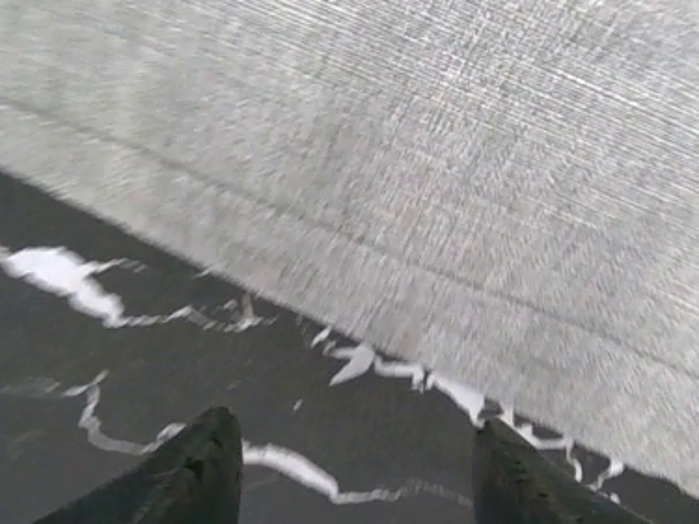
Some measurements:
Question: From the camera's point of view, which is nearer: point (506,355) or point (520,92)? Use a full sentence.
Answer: Of point (506,355) and point (520,92), the shallower in depth is point (520,92).

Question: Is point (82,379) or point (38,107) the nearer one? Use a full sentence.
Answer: Of point (82,379) and point (38,107), the shallower in depth is point (38,107).

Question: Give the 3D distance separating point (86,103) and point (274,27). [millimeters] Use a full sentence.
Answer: The distance of point (86,103) from point (274,27) is about 41 mm.

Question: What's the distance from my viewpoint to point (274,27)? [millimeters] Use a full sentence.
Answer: The range from the camera to point (274,27) is 159 mm.

